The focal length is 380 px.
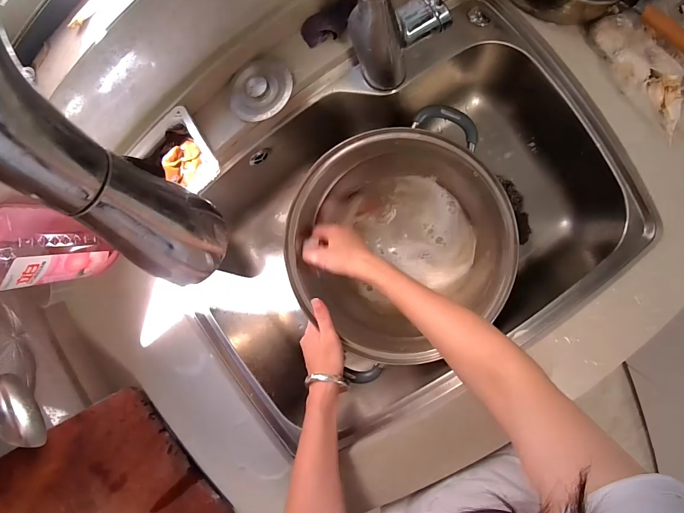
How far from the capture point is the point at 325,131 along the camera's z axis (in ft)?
1.81

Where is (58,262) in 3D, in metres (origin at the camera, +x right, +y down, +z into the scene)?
(-0.349, 0.002, 0.364)

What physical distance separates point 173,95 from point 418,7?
0.30m

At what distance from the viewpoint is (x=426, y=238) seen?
1.990 feet

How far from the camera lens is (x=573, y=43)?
35.8 centimetres

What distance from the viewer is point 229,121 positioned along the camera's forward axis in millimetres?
443

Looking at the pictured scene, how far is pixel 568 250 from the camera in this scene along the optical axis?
20.94 inches

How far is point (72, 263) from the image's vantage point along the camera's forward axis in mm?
400

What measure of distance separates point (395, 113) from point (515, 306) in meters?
0.34

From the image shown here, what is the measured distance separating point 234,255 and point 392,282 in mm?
329

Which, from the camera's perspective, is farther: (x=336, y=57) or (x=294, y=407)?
(x=294, y=407)

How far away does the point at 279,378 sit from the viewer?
20.70 inches

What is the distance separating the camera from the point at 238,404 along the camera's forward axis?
459 millimetres

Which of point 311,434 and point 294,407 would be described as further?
point 294,407

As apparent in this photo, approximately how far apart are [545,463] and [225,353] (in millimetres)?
408

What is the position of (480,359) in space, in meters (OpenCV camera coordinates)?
(0.125, 0.092, 0.313)

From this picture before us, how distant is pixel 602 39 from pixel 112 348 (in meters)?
0.83

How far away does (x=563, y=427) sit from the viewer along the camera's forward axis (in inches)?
8.77

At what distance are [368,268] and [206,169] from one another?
0.23 m

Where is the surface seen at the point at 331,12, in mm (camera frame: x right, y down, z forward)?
(-13, -310, 401)
